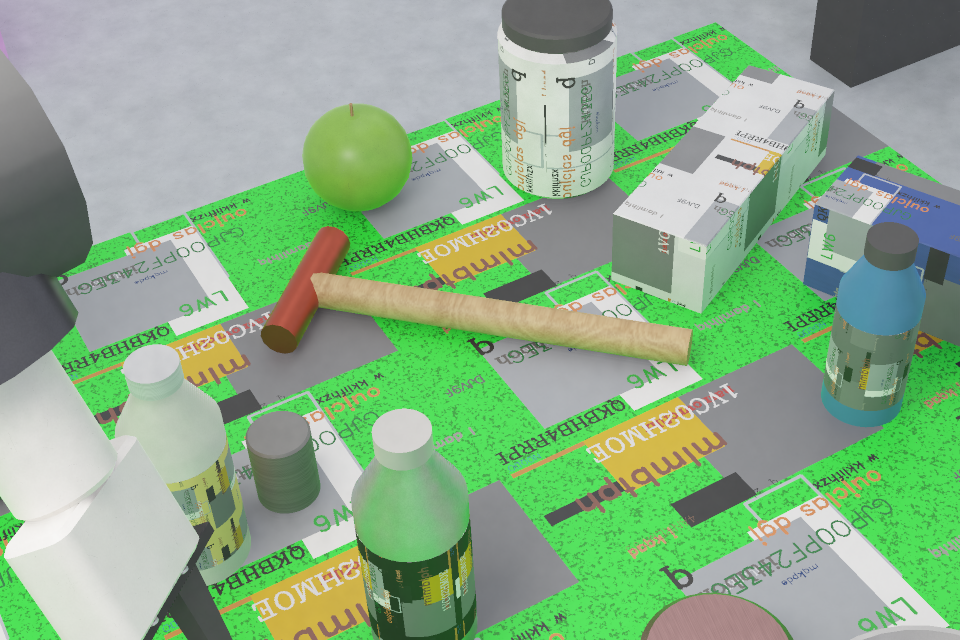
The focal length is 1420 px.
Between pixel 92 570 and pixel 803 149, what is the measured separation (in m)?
0.69

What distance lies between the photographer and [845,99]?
2559 mm

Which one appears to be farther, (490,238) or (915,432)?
(490,238)

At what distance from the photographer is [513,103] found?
1.05 meters

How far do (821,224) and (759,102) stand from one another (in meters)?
0.15

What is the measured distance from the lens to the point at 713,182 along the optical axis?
1006 millimetres

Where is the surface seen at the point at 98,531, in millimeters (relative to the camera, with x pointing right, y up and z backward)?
(-149, -82, -552)

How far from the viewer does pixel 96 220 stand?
7.843 feet

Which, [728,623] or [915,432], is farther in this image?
[915,432]

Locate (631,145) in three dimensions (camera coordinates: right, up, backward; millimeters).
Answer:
(123, 141, -1149)

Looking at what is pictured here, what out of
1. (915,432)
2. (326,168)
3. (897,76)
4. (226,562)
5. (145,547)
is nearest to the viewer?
(145,547)

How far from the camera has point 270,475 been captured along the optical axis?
2.801 feet

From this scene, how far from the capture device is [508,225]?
1.08m

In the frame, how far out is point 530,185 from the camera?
1.09 m

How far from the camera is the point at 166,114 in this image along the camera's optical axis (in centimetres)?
261.7

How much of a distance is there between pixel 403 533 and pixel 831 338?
332 millimetres

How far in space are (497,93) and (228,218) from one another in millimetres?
1575
